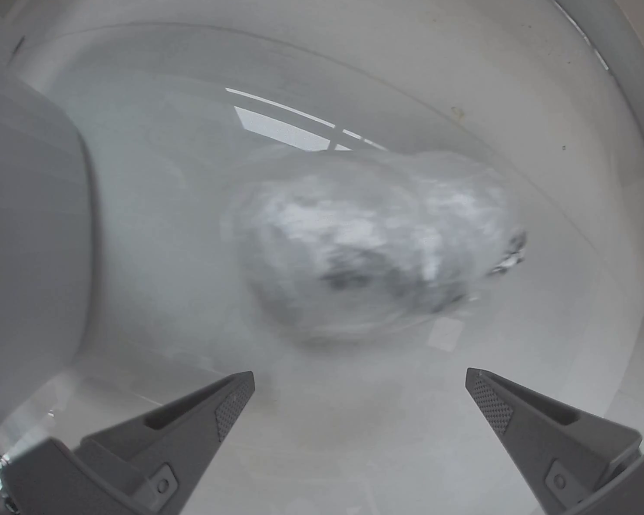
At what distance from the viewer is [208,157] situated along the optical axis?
101 millimetres

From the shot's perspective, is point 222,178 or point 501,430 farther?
point 222,178

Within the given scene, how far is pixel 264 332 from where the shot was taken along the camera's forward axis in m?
0.11

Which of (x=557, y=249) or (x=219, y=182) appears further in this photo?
(x=557, y=249)

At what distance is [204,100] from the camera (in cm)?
9.7

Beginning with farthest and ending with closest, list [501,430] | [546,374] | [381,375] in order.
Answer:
[546,374] > [381,375] > [501,430]

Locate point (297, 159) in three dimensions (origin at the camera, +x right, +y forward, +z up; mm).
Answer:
(-13, 106, 48)

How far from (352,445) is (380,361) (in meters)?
0.07

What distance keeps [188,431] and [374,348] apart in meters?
0.10

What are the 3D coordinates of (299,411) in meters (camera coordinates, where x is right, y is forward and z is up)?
(-0.016, 0.120, -0.092)

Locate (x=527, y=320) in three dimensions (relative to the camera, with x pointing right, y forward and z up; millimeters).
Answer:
(166, 133, -52)

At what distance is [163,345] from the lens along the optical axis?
0.11 metres

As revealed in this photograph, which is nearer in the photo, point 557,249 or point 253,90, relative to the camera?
point 253,90

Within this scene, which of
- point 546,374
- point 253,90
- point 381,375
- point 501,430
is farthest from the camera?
point 546,374

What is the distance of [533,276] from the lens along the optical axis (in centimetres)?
12.9

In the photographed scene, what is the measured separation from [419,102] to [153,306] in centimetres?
18.6

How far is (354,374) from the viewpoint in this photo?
120mm

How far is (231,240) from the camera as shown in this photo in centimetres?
10.6

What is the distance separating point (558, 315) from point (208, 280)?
0.28 metres

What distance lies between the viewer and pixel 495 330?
129 mm

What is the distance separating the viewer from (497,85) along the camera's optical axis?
0.363ft

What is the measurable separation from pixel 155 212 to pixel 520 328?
0.840ft

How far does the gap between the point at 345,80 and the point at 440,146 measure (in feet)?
0.22
